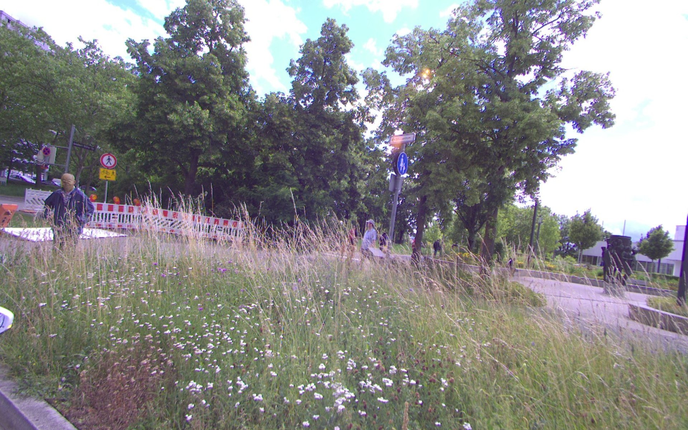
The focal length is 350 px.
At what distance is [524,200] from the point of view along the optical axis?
1043 inches

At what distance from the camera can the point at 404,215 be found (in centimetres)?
4903

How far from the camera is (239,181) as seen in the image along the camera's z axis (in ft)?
65.8

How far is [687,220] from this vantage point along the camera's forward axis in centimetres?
1030

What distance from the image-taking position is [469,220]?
28333 mm

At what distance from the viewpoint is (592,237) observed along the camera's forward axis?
3099cm

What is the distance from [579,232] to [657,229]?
7.12 metres

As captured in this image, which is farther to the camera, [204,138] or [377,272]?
[204,138]

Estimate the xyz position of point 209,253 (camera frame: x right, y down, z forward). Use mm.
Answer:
(-1730, 347, 4496)

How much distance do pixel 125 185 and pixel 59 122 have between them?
20719 millimetres

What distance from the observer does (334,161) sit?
18.2 meters

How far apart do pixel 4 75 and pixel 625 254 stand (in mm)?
45665

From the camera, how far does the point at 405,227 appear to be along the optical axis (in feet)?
159

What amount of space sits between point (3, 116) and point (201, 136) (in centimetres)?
2589

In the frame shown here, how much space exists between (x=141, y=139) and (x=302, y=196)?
7.57 metres

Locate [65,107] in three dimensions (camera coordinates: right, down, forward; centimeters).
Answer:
(-2299, -921, 2896)

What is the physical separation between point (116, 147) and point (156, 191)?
9.32ft

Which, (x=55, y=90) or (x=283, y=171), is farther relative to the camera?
(x=55, y=90)

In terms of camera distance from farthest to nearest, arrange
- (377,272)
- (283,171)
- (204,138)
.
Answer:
(283,171) > (204,138) > (377,272)

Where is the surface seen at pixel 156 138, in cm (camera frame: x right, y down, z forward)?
(-841, -365, 1567)

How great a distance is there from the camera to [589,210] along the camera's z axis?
31.7m

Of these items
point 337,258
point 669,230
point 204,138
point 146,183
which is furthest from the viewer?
point 669,230

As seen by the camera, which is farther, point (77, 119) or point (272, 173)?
point (77, 119)
